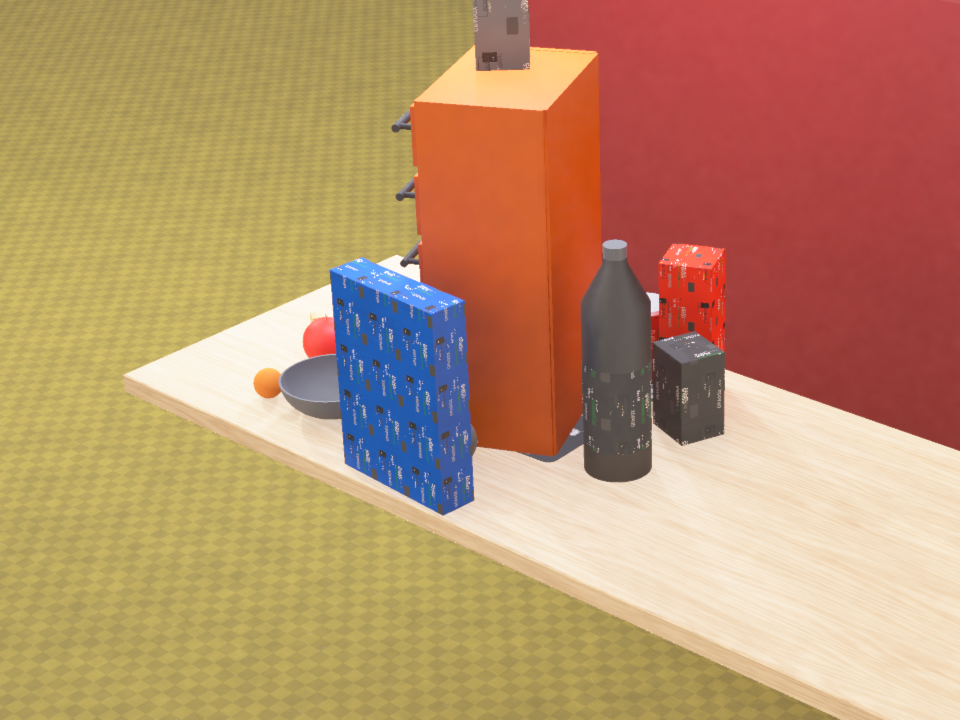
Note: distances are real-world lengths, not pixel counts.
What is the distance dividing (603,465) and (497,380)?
7.07 inches

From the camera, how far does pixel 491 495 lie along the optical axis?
8.848 feet

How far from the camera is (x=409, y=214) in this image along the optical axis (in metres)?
5.34

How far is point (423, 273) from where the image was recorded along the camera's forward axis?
8.996ft

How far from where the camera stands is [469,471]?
8.735ft

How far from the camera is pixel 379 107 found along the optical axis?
19.936 ft

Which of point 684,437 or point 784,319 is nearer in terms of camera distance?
point 684,437

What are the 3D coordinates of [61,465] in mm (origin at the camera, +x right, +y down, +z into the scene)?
(-831, 209, 4224)

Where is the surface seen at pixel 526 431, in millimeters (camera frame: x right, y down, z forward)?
(61, 93, 2777)

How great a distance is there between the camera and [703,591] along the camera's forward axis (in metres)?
2.48

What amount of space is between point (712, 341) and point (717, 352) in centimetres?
8.5

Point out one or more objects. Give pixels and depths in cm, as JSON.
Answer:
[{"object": "ball", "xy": [267, 383], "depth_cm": 294.1}]

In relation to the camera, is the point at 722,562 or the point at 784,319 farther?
the point at 784,319

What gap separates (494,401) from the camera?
2.77m

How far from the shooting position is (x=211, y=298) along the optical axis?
4.92 meters

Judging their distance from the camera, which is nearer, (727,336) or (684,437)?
(684,437)

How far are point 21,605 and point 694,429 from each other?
1502mm

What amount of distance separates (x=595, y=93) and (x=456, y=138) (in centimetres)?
24.4
